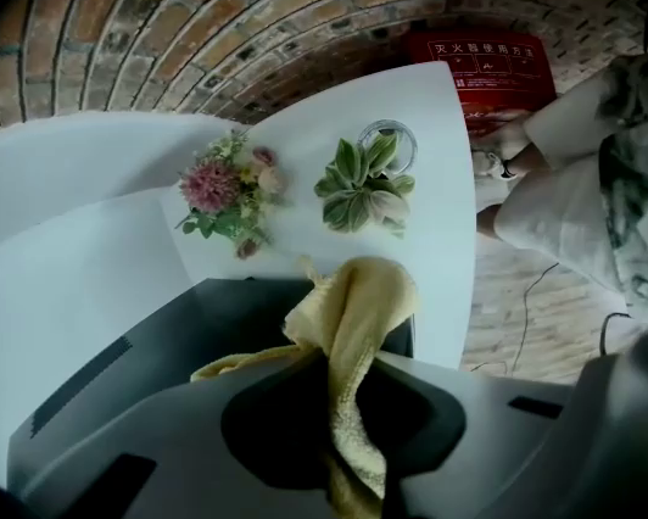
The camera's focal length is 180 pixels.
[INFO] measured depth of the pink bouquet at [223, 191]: 8 inches
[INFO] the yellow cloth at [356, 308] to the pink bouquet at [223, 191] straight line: 8 inches
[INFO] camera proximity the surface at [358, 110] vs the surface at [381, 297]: The surface at [381, 297]
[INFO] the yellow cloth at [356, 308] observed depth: 4 inches
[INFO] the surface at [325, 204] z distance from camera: 7 inches
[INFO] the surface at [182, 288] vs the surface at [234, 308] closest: The surface at [234, 308]
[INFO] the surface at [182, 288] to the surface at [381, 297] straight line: 20 inches
